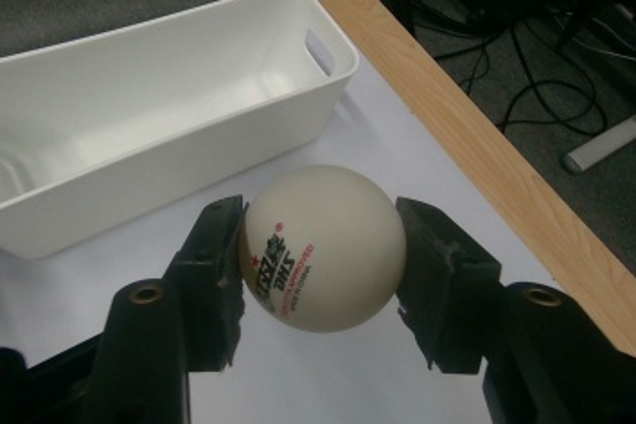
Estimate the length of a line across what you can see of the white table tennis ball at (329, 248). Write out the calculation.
Real size ≈ 3.8 cm
Opposite edges: (239, 248), (405, 248)
Size in the image = 405 - 239 = 166 px
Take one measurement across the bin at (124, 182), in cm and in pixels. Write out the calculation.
Real size ≈ 12.3 cm
Opposite edges: (112, 31), (157, 207)
Size in the image = √((157 - 112)² + (207 - 31)²) = 182 px
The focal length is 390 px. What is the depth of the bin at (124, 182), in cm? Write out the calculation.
Depth = focal length · real size / size in the image = 390 · 12.3 / 182 = 26.4 cm
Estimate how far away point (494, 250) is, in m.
0.348
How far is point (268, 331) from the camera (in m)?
0.288
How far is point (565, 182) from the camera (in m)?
1.221
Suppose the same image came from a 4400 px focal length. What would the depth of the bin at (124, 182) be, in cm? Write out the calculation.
Depth = focal length · real size / size in the image = 4400 · 12.3 / 182 = 297.4 cm
